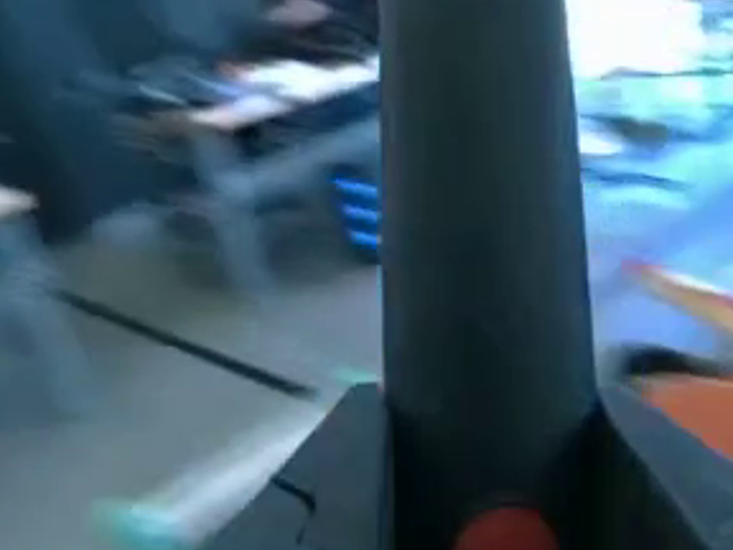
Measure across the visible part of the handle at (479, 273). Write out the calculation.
Real size ≈ 2.4 cm
Edge pixels: (384, 277), (582, 269)
Size in pixels = √((582 - 384)² + (277 - 269)²) = 198 px
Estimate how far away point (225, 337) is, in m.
3.410
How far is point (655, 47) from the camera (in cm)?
425.9
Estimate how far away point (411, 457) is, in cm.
9.5
